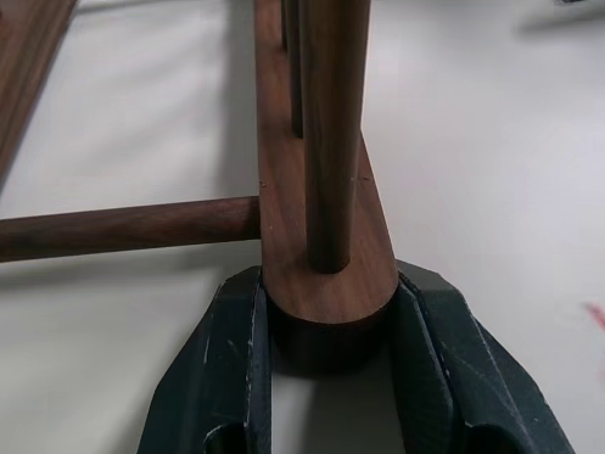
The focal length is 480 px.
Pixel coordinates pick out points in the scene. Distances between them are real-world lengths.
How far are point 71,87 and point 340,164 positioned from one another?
0.139m

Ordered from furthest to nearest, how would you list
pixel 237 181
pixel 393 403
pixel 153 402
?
pixel 237 181 → pixel 393 403 → pixel 153 402

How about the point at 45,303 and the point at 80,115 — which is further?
the point at 80,115

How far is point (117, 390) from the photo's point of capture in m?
0.094

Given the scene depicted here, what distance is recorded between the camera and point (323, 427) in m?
0.087

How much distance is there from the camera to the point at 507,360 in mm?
68

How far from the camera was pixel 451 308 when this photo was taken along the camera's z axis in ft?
0.246

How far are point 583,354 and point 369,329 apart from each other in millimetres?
47

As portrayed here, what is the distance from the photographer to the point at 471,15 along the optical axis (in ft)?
0.593

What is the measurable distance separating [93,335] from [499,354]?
80mm

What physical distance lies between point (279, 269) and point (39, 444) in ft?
0.188

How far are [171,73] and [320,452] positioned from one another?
0.137 metres

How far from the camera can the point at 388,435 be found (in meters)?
0.085

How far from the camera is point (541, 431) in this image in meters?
0.060

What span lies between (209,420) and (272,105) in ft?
0.262

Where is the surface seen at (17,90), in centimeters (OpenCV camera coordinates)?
(-9.0, -4.3, 14.6)

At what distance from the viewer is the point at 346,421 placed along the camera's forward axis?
87 mm

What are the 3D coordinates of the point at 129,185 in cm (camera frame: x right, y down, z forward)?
(-4.9, -1.2, 13.3)

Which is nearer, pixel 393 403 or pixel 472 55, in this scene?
pixel 393 403

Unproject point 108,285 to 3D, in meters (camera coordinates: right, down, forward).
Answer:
(-0.045, 0.014, 0.109)

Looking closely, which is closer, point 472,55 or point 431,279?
point 431,279

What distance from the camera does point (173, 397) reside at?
0.064m

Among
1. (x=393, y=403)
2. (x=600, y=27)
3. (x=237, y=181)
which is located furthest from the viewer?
(x=600, y=27)
